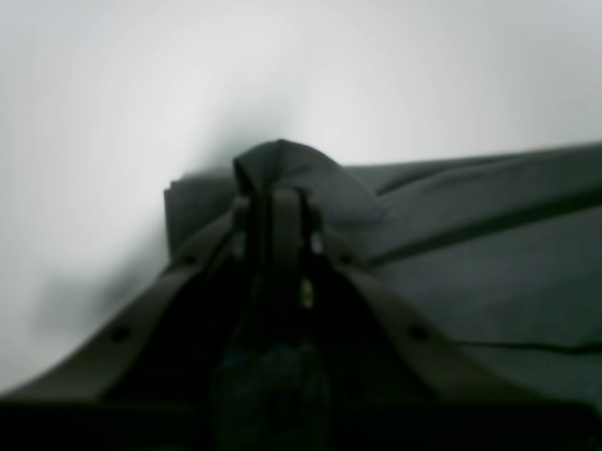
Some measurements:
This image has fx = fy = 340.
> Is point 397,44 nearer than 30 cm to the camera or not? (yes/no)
Yes
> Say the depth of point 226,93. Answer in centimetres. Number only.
16.2
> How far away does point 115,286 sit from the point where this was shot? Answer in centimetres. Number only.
17.6
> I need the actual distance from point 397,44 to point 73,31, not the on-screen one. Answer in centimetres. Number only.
15.3
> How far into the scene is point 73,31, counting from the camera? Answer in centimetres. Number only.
15.2
